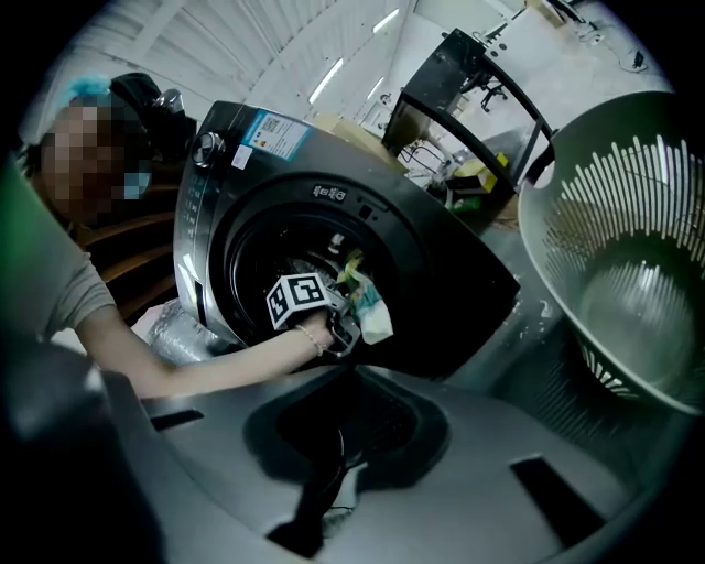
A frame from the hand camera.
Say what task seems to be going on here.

Someone appears to be using a hand-held gripper to move laundry at the opening of a washing machine.

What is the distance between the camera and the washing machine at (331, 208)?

The camera is 25.9 cm from the washing machine at (331, 208).

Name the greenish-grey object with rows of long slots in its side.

It is a plastic laundry basket.

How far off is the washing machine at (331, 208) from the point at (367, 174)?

Close to 8.0 cm.

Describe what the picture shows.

A fisheye view shows a person reaching a hand-held gripper with a black-and-white marker cube into a dark front-loading washing machine, with a slotted plastic basket on the right and a white-walled room behind.

